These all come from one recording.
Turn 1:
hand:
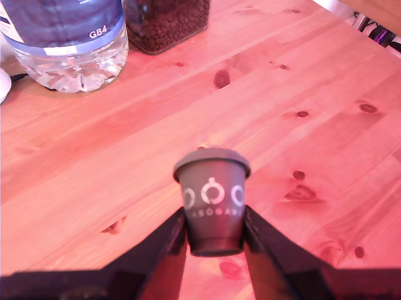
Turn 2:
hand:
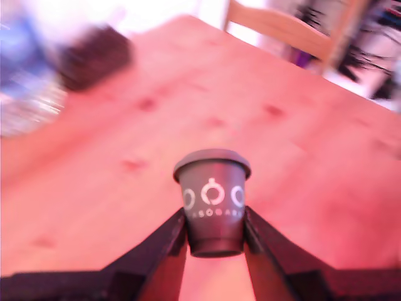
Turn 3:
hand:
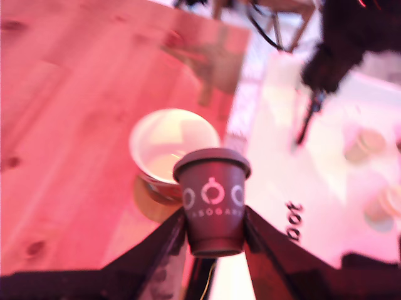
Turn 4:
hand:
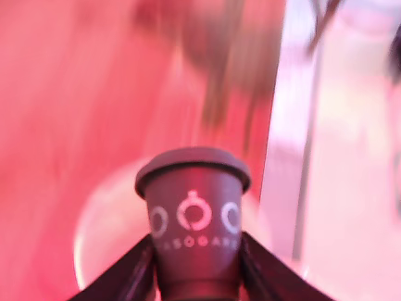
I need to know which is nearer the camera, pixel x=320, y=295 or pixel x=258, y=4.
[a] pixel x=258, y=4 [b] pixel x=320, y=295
b
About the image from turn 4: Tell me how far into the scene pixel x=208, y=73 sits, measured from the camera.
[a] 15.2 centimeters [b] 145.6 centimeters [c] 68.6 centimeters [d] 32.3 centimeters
d
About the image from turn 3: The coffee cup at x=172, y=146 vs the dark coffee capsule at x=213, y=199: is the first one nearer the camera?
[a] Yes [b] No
b
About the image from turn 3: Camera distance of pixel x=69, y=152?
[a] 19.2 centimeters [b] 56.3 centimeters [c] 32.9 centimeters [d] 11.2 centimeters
c
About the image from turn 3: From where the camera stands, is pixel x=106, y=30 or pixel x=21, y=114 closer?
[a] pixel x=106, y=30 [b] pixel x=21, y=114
b
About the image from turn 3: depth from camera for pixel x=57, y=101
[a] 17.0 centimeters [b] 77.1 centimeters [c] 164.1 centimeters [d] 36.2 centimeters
d
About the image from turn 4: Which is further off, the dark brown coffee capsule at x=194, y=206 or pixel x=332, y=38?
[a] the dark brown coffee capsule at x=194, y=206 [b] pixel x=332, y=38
b
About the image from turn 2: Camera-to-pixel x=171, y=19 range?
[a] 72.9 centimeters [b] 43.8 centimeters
a
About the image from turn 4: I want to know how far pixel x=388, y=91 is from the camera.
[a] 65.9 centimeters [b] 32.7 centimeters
b
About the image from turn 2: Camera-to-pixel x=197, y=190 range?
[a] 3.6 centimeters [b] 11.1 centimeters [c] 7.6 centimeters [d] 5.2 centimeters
b
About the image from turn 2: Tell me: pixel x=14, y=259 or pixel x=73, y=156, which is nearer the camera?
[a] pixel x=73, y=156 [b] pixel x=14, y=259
b
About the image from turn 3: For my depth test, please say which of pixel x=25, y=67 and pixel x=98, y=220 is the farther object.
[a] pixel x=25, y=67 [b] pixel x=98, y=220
a
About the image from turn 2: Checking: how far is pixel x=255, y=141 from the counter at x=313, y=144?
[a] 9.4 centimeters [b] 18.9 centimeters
a
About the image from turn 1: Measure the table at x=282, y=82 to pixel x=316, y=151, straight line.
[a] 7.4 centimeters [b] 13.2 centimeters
b
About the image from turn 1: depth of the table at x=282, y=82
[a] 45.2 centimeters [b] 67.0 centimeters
a
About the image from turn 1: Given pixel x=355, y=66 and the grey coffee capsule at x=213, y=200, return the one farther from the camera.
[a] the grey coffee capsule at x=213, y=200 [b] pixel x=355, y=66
b
